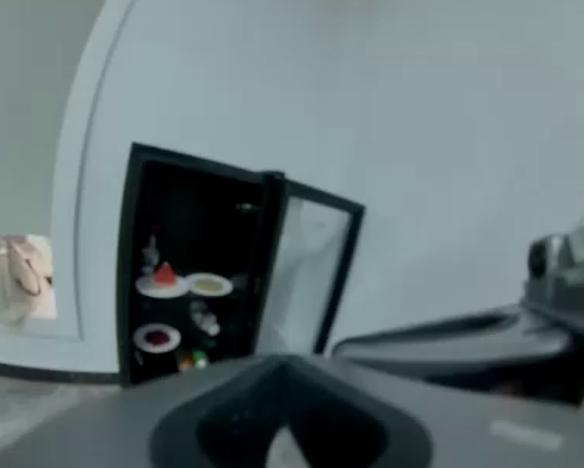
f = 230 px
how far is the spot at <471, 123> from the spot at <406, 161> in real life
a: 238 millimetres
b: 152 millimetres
a
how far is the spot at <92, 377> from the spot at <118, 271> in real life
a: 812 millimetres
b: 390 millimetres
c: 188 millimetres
a
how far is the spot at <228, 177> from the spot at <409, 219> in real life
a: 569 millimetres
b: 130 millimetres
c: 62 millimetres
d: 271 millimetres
a
